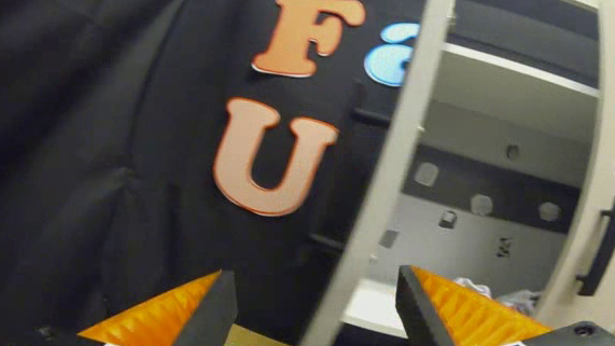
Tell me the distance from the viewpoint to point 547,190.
25.3 inches.
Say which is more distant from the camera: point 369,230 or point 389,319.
Point 389,319.
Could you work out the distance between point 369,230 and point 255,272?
32.5 inches.
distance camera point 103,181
30.9 inches.
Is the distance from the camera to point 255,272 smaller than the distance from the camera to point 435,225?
No.
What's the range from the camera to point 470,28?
24.1 inches.
